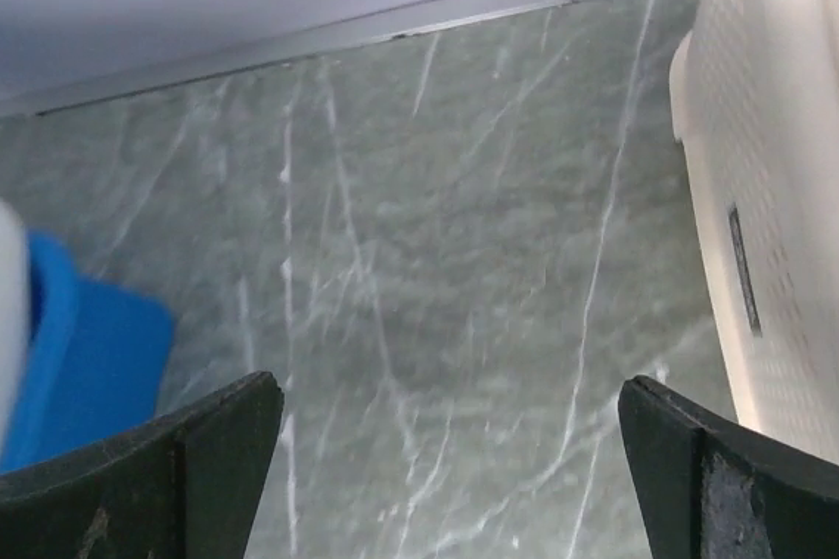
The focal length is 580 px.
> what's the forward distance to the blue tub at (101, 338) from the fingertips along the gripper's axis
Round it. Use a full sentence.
The approach depth from the fingertips to the blue tub at (101, 338) is about 14 cm.
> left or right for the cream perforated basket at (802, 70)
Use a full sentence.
To reach the cream perforated basket at (802, 70), the hand has to go right.
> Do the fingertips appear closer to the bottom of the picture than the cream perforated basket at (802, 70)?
Yep.
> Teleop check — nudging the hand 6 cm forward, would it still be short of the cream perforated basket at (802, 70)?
Yep.
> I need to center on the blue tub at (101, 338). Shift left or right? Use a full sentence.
To reach the blue tub at (101, 338), the hand has to go left.
